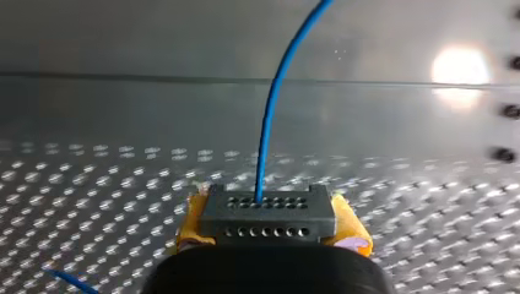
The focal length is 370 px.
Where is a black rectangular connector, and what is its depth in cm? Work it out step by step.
Location: (293, 218)
Endpoints: (202, 214), (334, 214)
Span in the image = 334 - 202 = 132 px
True span ~ 3.9 cm
Depth = focal length * true span / span in the image = 370 * 3.9 / 132 = 10.9 cm
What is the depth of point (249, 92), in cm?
25.5
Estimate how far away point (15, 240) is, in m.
0.310
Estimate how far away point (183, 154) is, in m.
0.273
